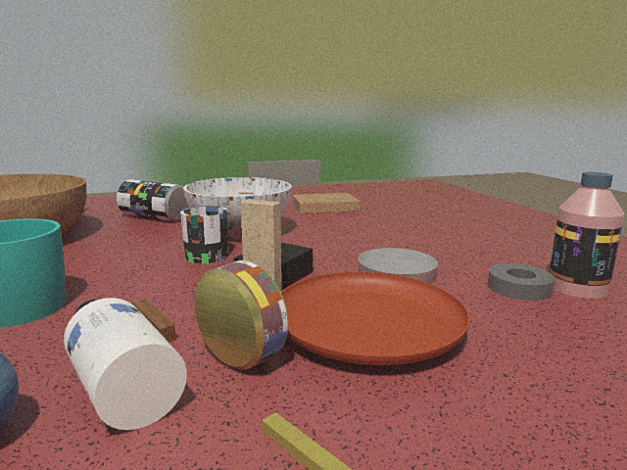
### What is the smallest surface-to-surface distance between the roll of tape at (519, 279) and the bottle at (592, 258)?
0.004 metres

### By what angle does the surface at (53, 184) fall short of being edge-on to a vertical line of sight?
7 deg

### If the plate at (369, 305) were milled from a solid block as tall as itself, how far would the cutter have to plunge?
0.017 metres

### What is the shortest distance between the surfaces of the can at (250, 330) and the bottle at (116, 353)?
0.038 metres

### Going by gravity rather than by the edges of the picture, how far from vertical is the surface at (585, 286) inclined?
1 deg

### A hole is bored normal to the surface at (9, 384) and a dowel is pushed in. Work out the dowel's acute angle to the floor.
11 deg

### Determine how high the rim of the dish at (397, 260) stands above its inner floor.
0.014 metres

